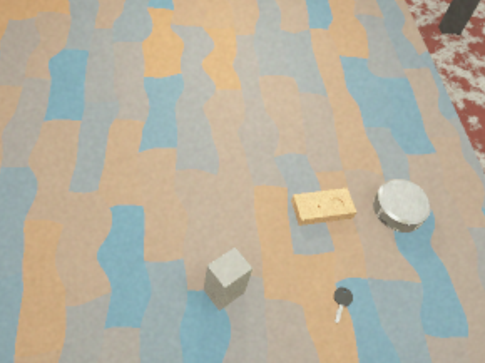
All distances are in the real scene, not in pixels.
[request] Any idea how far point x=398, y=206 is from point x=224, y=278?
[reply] 32 cm
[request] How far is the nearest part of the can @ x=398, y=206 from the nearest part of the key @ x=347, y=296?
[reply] 13 cm
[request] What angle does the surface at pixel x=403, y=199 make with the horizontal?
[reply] 0 degrees
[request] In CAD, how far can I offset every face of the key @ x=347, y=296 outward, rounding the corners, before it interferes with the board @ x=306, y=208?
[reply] 11 cm
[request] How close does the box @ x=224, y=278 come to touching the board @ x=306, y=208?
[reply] 14 cm
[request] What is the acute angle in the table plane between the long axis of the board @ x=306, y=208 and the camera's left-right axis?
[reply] 12 degrees
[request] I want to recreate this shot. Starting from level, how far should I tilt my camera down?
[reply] 56 degrees
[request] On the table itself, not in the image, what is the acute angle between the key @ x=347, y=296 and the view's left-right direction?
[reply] 78 degrees
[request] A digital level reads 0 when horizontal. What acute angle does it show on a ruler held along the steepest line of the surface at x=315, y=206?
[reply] 0 degrees
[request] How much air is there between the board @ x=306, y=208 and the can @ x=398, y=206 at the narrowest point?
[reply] 4 cm
